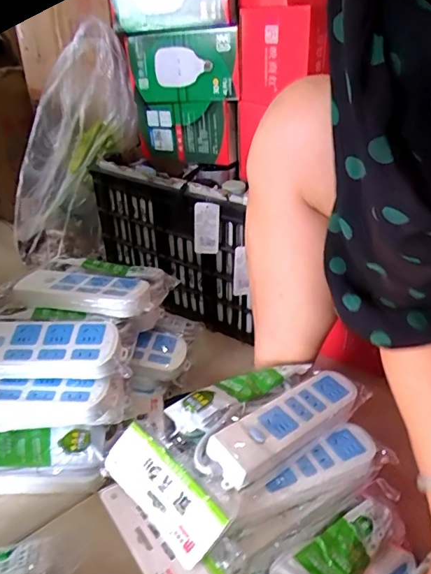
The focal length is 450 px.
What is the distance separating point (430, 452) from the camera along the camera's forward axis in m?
0.36

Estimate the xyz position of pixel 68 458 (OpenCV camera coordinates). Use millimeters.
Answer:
(-179, 210, 547)

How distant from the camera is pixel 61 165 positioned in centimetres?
94.2

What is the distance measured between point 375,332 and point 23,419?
435 mm

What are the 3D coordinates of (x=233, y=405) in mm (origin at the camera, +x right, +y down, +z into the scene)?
(20, 131, 493)

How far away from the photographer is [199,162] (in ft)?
2.56

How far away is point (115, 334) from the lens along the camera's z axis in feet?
1.86

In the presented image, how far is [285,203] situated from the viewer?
461mm

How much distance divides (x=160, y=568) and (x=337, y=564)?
16.6 cm

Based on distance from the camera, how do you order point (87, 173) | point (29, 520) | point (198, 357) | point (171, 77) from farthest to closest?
1. point (87, 173)
2. point (198, 357)
3. point (171, 77)
4. point (29, 520)

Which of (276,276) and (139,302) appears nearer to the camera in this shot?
(276,276)

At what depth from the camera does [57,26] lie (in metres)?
0.90

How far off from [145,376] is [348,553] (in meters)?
0.36

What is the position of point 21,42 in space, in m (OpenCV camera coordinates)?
(-0.406, -0.512, 0.930)

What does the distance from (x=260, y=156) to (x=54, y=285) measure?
0.35 m

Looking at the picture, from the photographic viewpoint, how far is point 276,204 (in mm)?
468

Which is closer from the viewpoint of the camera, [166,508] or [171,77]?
[166,508]

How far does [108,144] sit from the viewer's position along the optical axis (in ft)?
2.89

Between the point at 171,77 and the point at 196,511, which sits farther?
the point at 171,77

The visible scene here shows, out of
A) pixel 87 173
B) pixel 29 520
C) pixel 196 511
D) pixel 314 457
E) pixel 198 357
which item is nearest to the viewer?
pixel 196 511

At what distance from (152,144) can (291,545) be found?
2.181ft

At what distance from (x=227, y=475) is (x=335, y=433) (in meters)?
0.14

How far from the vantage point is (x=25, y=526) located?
0.54 meters
